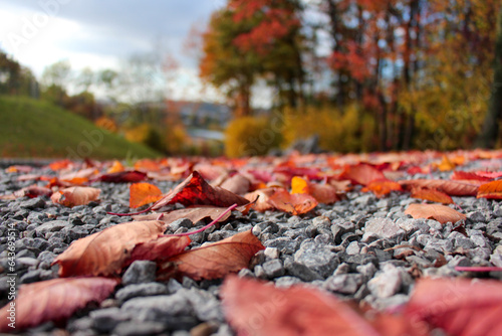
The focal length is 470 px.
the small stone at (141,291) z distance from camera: 25 cm
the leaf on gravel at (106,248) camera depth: 28 cm
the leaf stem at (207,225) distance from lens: 32 cm
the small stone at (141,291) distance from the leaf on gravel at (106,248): 4 cm
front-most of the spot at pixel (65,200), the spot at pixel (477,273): the spot at pixel (477,273)
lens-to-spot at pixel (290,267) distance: 29 cm
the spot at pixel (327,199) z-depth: 47 cm
